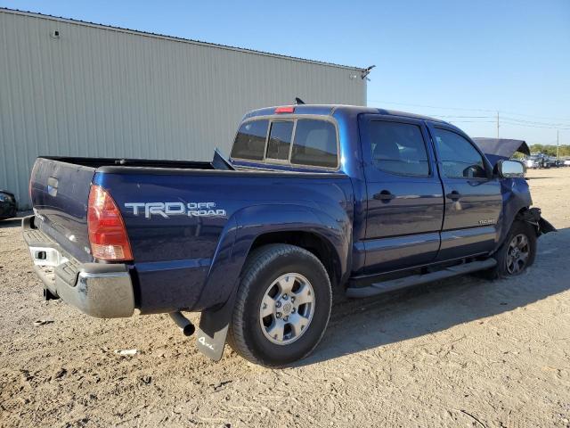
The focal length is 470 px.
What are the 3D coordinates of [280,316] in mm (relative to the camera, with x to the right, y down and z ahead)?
(-29, 738, 3402)

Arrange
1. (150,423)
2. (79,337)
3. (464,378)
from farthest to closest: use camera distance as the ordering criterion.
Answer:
(79,337), (464,378), (150,423)

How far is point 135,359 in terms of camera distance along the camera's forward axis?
3.49 m

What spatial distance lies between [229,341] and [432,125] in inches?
116

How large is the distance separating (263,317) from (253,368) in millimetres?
395

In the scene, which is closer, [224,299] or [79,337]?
[224,299]

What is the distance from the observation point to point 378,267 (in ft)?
13.5

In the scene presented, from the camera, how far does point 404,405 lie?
2.93 metres

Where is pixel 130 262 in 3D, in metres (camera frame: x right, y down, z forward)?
(-0.90, 0.28, 2.76)

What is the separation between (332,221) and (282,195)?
491 mm

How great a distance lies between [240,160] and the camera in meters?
5.23

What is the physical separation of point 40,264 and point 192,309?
127cm

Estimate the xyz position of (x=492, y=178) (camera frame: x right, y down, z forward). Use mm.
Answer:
(2334, -395, 5324)

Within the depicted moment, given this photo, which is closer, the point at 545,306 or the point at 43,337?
the point at 43,337

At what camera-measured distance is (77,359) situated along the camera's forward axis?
3.46 m

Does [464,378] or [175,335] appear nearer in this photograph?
[464,378]

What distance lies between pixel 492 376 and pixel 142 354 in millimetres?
2529

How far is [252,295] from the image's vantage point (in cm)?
319

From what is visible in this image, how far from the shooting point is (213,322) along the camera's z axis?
321 cm

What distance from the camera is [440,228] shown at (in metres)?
4.60

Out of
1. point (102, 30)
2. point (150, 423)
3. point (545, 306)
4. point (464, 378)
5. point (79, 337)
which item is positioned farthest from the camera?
point (102, 30)

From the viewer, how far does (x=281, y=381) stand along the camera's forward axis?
3219mm

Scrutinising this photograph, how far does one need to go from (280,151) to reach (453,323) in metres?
2.27
